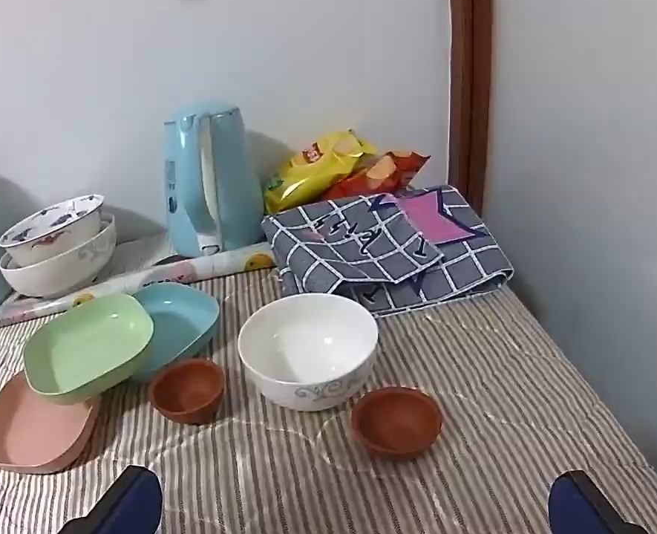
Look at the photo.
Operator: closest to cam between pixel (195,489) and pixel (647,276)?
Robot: Between pixel (195,489) and pixel (647,276), the one closer to the camera is pixel (195,489).
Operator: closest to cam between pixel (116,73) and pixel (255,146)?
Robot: Between pixel (116,73) and pixel (255,146), the one closer to the camera is pixel (116,73).
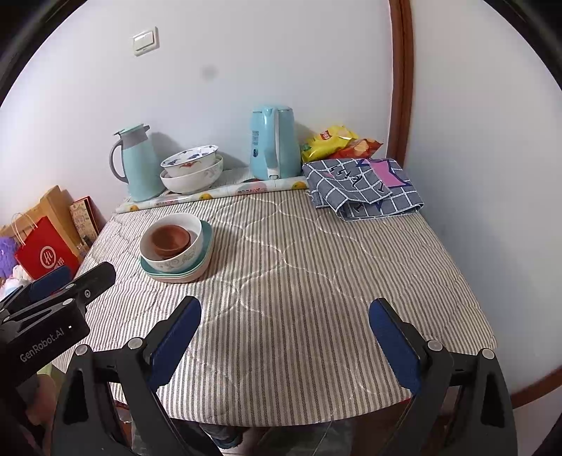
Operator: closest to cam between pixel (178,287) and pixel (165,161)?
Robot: Between pixel (178,287) and pixel (165,161), the one closer to the camera is pixel (178,287).
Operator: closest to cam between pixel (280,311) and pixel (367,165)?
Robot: Between pixel (280,311) and pixel (367,165), the one closer to the camera is pixel (280,311).
